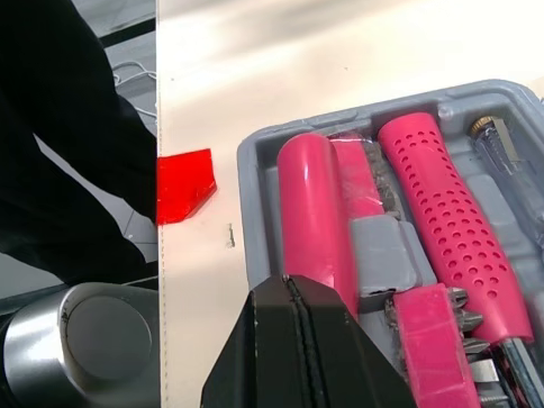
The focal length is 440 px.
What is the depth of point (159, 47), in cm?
29.4
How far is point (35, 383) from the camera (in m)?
0.245
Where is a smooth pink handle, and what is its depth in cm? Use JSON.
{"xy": [309, 221], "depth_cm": 14.9}
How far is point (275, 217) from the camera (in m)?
0.174
